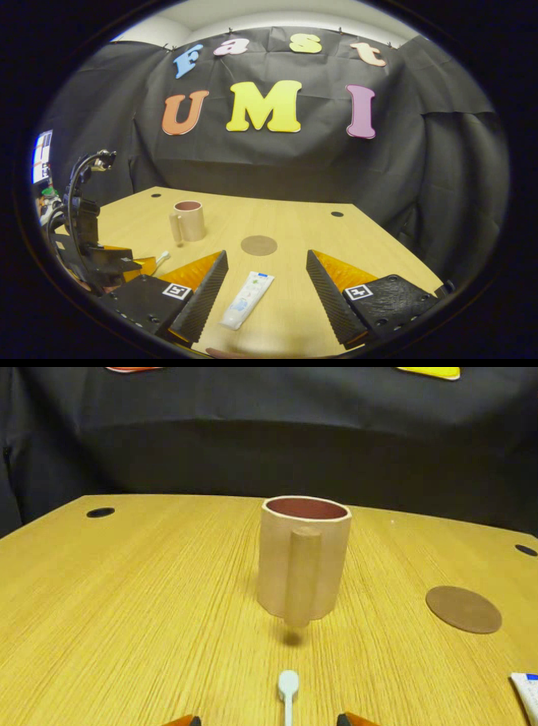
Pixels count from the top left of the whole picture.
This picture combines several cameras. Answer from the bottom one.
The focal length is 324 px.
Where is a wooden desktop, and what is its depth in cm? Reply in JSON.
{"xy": [53, 627], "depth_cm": 23.7}
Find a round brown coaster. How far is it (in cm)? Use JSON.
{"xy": [463, 609], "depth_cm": 29.7}
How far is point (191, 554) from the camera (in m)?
0.371
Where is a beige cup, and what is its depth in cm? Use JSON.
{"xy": [302, 558], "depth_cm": 20.4}
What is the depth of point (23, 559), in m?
0.335
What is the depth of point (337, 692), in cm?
20.6
